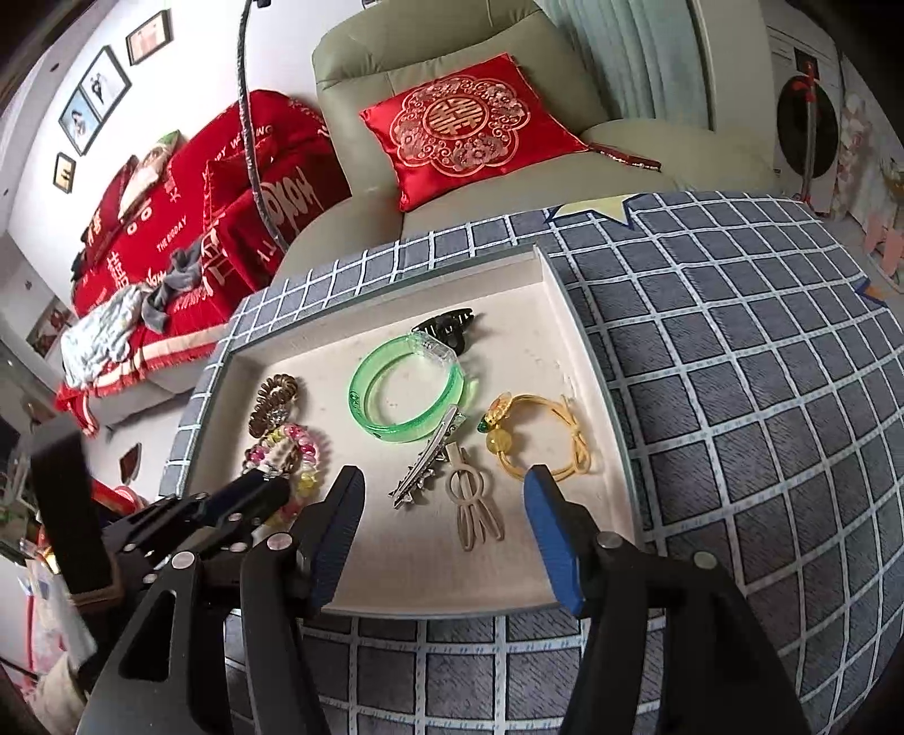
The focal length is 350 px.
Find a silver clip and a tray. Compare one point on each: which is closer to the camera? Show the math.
Silver clip: pixel (418, 473), depth ≈ 18.2 cm
Tray: pixel (406, 567), depth ≈ 16.1 cm
Compare the depths: 16.1 < 18.2
Closer: tray
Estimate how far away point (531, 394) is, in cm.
19.4
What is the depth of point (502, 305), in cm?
24.1
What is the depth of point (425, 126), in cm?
60.4
